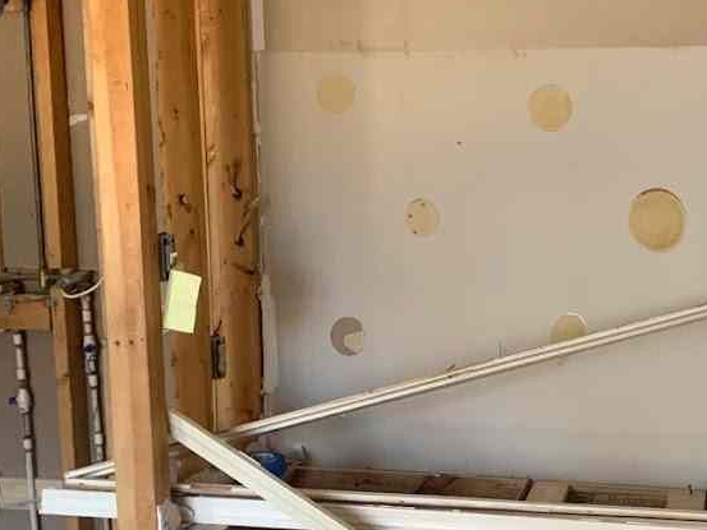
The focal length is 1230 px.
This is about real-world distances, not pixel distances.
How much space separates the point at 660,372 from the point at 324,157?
0.96 m

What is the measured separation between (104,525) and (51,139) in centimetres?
103

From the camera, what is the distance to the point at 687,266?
2773mm

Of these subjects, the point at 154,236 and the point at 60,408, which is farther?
the point at 60,408

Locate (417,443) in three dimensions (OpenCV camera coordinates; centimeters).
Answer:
(16, 44, 302)

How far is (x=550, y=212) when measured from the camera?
2861 mm

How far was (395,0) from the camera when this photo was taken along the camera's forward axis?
9.58 feet

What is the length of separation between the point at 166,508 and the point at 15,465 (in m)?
0.92

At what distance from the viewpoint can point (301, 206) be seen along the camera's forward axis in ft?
10.0

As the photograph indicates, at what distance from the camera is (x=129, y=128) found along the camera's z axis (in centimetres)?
254

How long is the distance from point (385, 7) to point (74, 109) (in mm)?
873

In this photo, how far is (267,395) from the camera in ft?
10.3

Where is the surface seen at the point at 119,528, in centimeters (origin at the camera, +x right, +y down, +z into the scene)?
(-50, 56, 268)

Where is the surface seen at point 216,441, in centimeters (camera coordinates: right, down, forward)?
(-29, 38, 269)

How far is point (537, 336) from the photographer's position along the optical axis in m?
2.91

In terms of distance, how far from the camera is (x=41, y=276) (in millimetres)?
3241

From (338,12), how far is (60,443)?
1.37 meters

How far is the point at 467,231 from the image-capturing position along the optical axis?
2927 mm

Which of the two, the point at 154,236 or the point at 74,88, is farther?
the point at 74,88

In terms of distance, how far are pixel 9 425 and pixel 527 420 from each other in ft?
4.69
